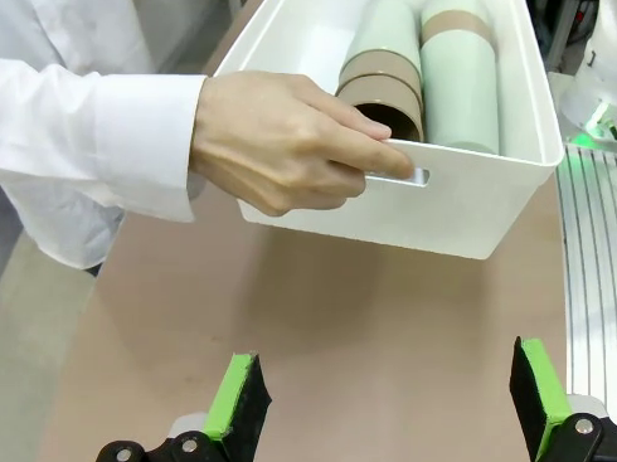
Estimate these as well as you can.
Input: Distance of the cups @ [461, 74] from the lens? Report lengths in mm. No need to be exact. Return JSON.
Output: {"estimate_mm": 397}
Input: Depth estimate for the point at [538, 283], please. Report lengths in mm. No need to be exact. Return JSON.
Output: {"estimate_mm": 520}
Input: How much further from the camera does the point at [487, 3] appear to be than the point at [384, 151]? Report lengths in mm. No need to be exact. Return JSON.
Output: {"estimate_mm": 201}
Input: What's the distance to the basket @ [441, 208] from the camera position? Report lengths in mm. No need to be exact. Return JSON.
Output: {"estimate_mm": 342}
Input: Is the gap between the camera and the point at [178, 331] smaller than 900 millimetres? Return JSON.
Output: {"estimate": true}
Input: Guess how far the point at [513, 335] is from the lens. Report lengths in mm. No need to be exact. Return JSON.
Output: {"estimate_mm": 489}
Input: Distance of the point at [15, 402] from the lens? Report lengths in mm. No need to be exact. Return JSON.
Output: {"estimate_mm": 1324}
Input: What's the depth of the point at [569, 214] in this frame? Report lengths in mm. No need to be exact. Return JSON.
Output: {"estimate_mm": 731}
